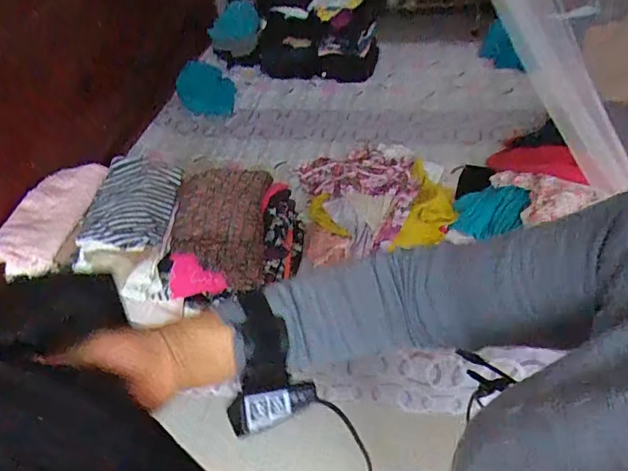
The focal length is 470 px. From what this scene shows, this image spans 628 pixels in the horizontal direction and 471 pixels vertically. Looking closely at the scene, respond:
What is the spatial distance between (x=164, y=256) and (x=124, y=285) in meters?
0.115

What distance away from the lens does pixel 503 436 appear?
234 millimetres

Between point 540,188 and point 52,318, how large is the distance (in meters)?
1.278

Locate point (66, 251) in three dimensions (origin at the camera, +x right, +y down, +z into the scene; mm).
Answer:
(-580, 38, 1088)

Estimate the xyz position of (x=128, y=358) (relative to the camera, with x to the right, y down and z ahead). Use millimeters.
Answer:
(-132, 88, 331)

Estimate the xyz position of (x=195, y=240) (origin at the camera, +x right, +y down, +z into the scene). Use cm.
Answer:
(-26.7, 1.1, 104.7)

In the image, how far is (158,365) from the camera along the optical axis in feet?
1.138

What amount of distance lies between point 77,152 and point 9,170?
0.164 m

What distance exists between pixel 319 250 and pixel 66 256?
61.6cm

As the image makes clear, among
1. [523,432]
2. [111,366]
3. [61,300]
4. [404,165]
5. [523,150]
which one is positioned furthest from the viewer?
[404,165]

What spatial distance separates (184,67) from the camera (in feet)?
6.124

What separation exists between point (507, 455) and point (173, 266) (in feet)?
3.040

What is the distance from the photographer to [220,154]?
1.983 meters

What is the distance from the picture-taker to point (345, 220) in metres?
1.264

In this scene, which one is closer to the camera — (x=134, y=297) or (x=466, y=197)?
(x=134, y=297)

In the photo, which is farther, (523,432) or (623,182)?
(623,182)

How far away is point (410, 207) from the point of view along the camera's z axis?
127.1 centimetres

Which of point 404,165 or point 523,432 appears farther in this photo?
point 404,165

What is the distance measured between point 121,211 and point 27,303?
0.360m

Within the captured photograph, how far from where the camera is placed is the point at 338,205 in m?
1.328

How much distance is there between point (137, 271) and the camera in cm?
104.3

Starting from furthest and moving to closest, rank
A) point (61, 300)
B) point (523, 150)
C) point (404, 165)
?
point (404, 165), point (523, 150), point (61, 300)

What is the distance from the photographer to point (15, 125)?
115.4 centimetres
